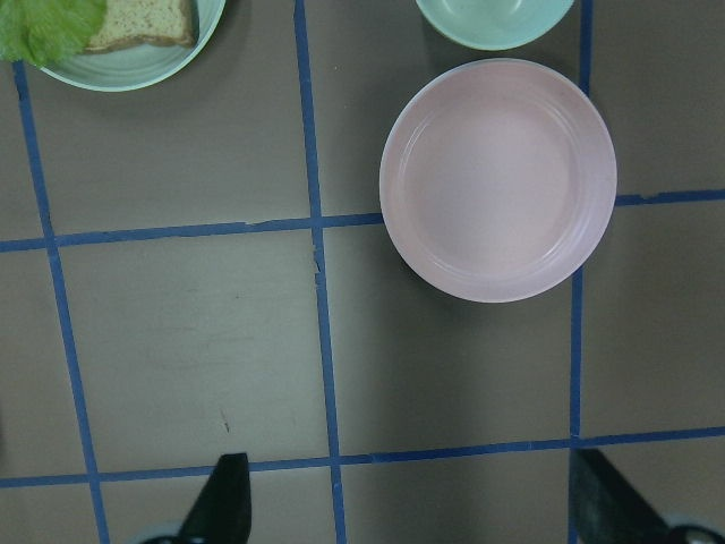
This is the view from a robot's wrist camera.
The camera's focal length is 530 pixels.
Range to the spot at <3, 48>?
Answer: About 406 millimeters from the camera.
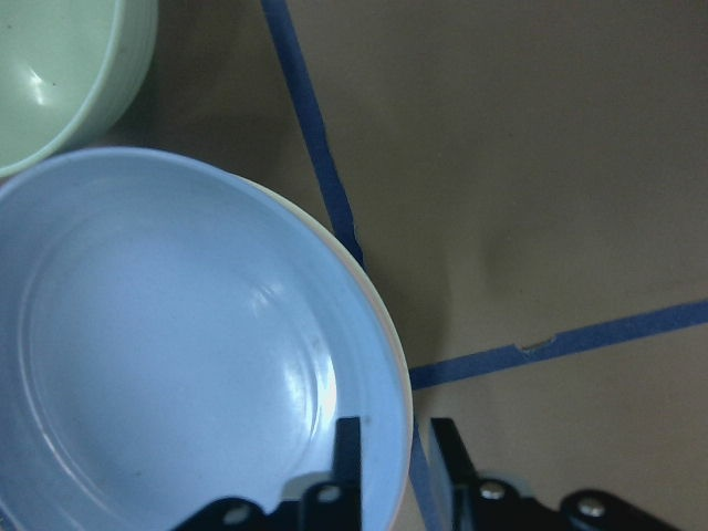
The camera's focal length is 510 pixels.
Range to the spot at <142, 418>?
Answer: About 234 millimeters from the camera.
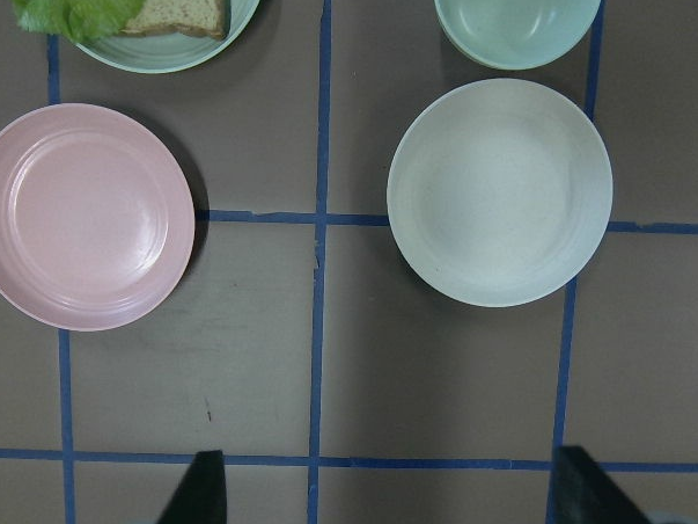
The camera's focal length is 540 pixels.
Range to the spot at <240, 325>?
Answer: About 513 millimeters from the camera.
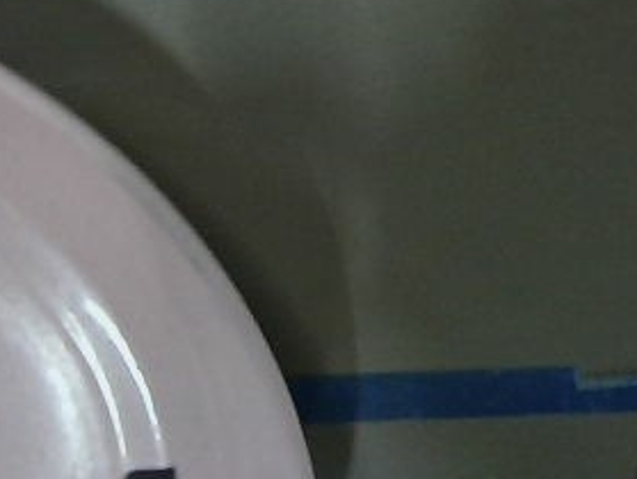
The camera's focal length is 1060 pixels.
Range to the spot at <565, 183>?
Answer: About 177 millimeters from the camera.
